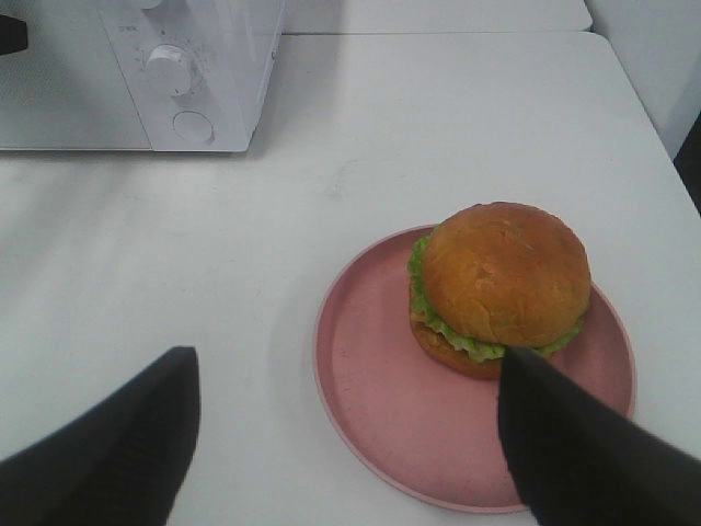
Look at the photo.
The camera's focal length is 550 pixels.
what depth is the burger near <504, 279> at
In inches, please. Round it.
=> 12 inches
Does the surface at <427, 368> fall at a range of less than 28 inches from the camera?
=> yep
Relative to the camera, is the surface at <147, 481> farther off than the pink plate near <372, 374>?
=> nope
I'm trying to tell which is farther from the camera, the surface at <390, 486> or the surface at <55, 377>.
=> the surface at <55, 377>
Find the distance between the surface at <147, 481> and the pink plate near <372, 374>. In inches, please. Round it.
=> 12 inches
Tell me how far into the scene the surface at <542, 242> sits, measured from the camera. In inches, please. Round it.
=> 12 inches
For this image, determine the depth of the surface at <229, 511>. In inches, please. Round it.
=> 13 inches
